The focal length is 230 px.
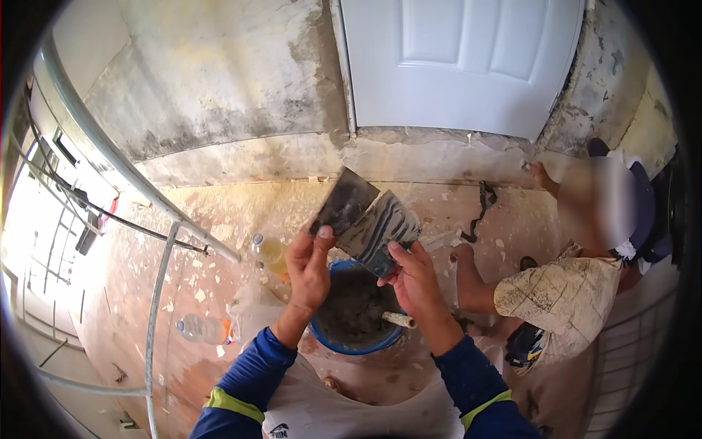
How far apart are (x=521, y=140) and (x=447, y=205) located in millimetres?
500

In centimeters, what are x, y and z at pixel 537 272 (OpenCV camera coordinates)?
(41.4, 12.5, 32.9)

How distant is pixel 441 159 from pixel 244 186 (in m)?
0.994

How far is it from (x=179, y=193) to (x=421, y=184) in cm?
149.3

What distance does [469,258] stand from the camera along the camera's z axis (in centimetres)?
59.4

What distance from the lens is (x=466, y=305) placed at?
0.456 m

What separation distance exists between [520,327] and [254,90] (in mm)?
1055

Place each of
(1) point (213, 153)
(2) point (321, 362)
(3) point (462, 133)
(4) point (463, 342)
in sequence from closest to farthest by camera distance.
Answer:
(4) point (463, 342) → (2) point (321, 362) → (3) point (462, 133) → (1) point (213, 153)

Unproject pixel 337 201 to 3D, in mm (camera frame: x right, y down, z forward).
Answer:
(-7, -16, 294)

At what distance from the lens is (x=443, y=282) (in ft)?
2.586

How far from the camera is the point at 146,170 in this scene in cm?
108.9

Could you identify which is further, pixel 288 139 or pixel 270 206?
pixel 270 206

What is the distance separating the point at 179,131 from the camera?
809 mm

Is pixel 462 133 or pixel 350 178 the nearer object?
pixel 350 178

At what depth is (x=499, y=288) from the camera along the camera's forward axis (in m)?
0.389

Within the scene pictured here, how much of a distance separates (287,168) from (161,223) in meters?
0.964

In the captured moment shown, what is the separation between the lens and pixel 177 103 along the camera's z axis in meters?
0.673

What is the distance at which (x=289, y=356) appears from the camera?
11.84 inches

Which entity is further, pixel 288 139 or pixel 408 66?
pixel 288 139

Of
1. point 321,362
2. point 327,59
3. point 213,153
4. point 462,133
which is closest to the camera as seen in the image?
point 327,59

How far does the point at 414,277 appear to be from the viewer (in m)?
0.325

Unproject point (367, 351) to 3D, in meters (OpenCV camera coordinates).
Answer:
(0.059, 0.332, 0.467)

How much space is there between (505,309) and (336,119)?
785 mm
